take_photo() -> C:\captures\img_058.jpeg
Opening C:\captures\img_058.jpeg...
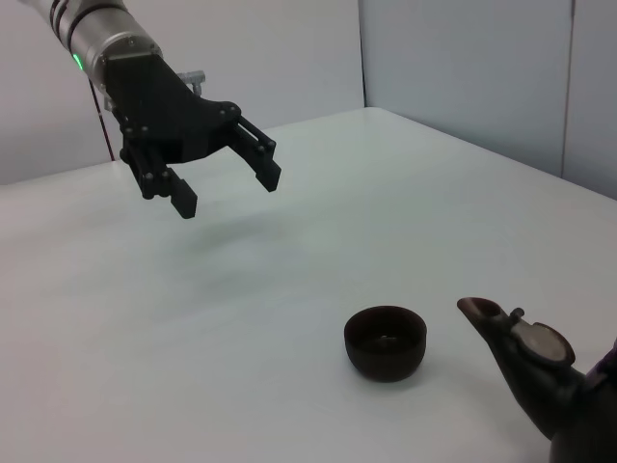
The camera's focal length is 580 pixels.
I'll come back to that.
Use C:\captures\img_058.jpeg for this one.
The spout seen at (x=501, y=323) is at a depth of 0.28 m.
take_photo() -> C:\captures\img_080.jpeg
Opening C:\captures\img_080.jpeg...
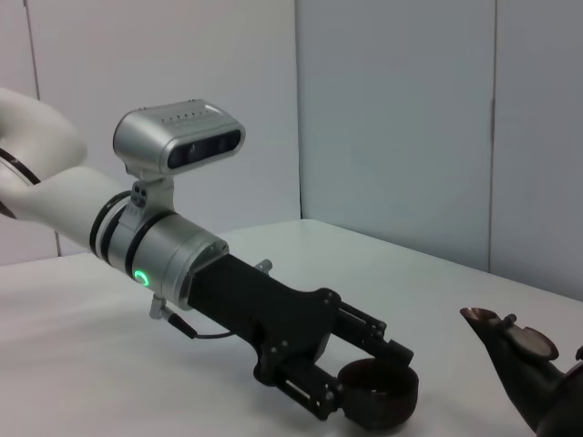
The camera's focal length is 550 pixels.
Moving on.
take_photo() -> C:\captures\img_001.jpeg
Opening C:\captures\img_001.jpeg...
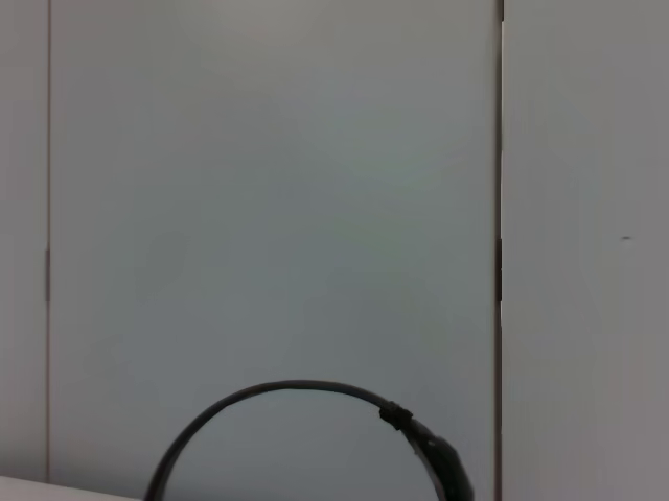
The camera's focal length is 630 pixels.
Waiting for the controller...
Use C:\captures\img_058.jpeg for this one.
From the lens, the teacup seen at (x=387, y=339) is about 0.38 m away.
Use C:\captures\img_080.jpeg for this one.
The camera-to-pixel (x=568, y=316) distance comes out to 0.51 m.
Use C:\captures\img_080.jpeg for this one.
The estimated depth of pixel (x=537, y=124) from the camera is 0.58 m.
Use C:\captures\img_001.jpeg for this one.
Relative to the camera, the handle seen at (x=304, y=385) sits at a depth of 0.46 m.
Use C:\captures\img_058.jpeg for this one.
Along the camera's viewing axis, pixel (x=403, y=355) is 0.34 m out.
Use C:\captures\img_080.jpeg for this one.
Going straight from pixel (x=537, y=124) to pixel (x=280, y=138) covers 0.45 m.
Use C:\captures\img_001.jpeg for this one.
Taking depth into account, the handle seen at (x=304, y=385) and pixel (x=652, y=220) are 0.26 m apart.
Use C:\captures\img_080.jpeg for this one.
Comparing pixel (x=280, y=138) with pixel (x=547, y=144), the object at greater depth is pixel (x=280, y=138).
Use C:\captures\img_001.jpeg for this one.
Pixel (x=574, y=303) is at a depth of 0.40 m.
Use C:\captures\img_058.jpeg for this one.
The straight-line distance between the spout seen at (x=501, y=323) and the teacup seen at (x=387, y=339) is 0.11 m.
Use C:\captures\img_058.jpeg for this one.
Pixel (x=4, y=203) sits 0.71 m from the camera.
